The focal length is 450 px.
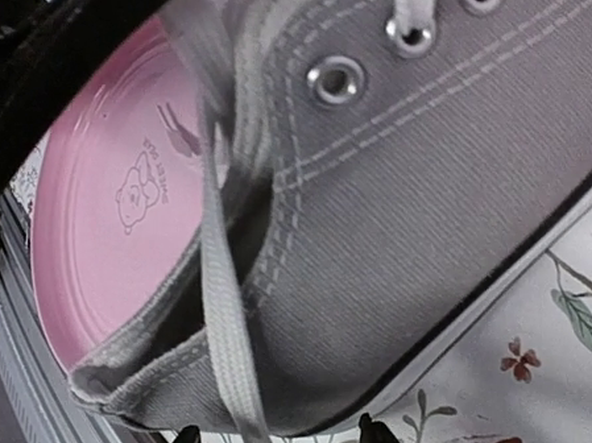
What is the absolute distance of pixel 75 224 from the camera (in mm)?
260

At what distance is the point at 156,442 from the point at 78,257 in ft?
0.404

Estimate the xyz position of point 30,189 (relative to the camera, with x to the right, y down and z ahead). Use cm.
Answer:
(-23.8, -2.8, 35.6)

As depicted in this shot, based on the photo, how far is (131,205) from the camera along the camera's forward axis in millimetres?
223

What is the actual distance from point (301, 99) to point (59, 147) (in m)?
0.240

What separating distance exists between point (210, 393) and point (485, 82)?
85 mm

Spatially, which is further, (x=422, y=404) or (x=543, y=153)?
(x=422, y=404)

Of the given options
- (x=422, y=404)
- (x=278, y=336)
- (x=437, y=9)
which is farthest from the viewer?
(x=422, y=404)

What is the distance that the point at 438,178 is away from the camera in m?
0.080

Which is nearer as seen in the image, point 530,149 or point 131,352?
point 530,149

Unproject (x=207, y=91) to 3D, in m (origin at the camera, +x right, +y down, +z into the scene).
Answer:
(-0.018, -0.026, 0.087)

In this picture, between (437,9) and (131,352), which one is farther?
(131,352)

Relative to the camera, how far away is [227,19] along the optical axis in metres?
0.079

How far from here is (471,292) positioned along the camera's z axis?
0.293 ft

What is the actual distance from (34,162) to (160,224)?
0.788 ft

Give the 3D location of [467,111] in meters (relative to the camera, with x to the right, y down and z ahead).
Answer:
(0.031, -0.020, 0.076)

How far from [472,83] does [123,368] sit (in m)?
0.097

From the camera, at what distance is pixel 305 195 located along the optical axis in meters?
0.083

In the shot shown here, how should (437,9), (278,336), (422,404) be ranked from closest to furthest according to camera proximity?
(437,9) → (278,336) → (422,404)

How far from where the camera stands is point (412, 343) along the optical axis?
9.5 centimetres

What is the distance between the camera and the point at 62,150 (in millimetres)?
260

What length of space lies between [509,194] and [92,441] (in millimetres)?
265

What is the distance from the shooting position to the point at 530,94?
7.3 centimetres
